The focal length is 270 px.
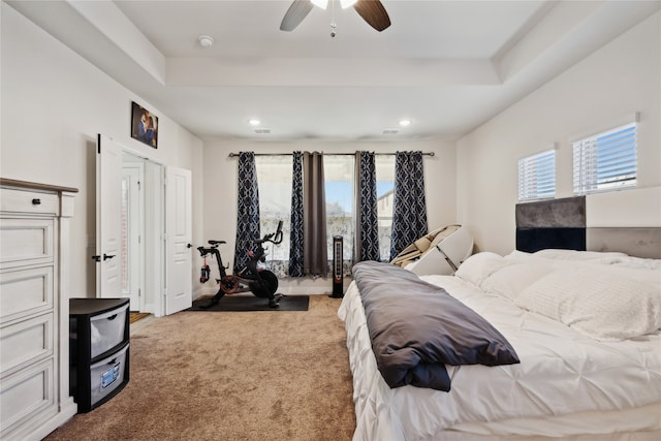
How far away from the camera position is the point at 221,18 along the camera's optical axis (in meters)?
2.15

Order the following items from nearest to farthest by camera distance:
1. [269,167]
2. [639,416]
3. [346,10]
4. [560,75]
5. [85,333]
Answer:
1. [639,416]
2. [85,333]
3. [346,10]
4. [560,75]
5. [269,167]

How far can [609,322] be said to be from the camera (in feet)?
4.25

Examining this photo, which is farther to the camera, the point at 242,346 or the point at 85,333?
the point at 242,346

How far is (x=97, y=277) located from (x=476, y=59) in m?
4.02

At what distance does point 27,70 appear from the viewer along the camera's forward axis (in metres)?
1.85

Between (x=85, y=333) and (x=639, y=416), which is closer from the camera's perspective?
(x=639, y=416)

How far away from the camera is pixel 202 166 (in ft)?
14.8

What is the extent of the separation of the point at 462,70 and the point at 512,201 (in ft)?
5.20

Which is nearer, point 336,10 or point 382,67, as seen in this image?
point 336,10

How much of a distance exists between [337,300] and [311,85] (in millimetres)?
2975

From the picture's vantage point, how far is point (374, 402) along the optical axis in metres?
1.16

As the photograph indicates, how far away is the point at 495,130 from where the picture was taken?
3508mm

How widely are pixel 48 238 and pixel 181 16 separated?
183cm

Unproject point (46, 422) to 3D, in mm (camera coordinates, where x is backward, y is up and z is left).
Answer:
(-1506, -1117, 1564)

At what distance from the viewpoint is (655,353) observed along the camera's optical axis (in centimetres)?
118

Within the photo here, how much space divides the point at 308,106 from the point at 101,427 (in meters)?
3.18

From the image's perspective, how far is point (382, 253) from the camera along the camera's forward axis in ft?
15.1

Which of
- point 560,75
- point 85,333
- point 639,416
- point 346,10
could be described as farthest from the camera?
point 560,75

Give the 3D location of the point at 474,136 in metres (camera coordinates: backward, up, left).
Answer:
(-4.04, 1.24, -2.13)

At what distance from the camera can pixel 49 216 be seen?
153cm

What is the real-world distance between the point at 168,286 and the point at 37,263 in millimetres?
2191

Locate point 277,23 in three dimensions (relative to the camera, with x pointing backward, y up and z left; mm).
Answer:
(-2209, 1596, 430)
